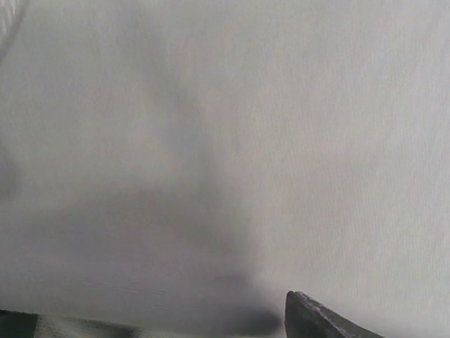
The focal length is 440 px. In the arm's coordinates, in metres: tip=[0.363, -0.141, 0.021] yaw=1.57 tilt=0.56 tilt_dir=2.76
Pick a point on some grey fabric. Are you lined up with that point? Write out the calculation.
Grey fabric: at (198, 139)
Where the gripper would land: (151, 284)
Gap right in the picture ≈ 0.017 m
Gap up in the picture ≈ 0.053 m
Picture right, in the arm's axes = (cos(yaw), sin(yaw)) = (cos(1.57), sin(1.57)) = (0.001, 1.000)
Picture up, in the arm's axes = (-sin(yaw), cos(yaw)) = (-1.000, 0.001)
Move = gap right × picture right + gap up × picture up = 0.017 × (0.001, 1.000) + 0.053 × (-1.000, 0.001) = (-0.053, 0.017) m
Target = tip + move = (0.363, -0.141) + (-0.053, 0.017) = (0.310, -0.124) m
Distance to move = √((-0.053)² + 0.017²) = 0.056 m
Lined up (within 0.02 m)? 0.056 ≥ 0.02, so no
